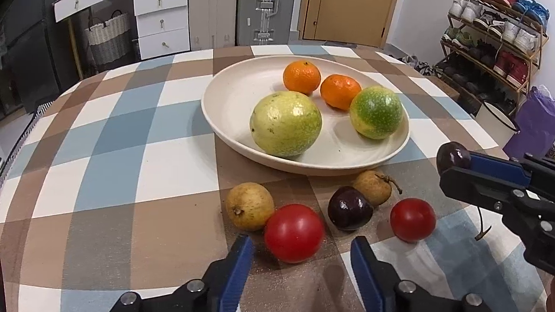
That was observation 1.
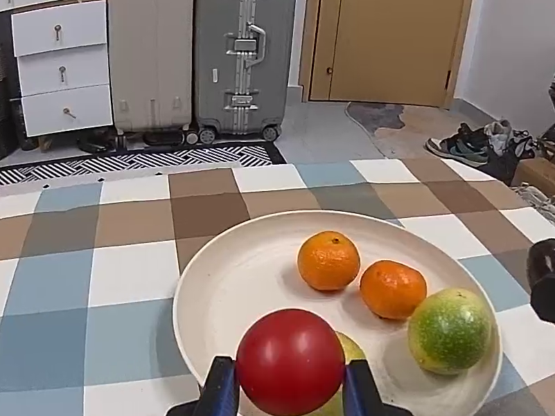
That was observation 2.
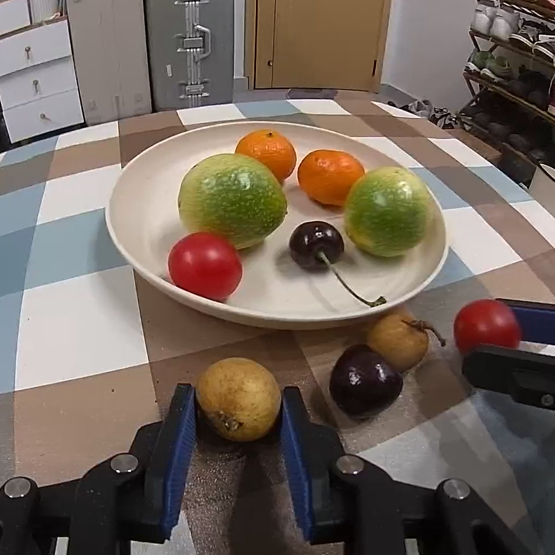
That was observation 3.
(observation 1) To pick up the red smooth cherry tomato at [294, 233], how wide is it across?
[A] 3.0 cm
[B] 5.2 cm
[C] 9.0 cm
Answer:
A
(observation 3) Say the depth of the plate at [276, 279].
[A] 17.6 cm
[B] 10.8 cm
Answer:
A
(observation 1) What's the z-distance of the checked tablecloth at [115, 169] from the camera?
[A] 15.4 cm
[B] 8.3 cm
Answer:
A
